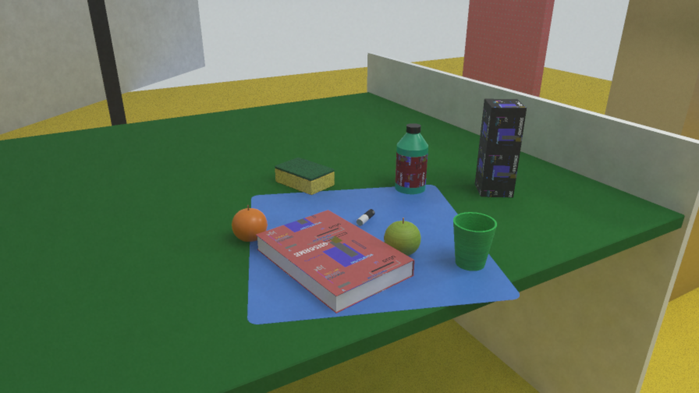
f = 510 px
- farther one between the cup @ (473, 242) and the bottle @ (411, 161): The bottle
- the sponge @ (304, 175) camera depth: 108.4cm
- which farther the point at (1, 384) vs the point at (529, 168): The point at (529, 168)
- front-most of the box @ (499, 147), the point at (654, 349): The box @ (499, 147)
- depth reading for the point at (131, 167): 123.1cm
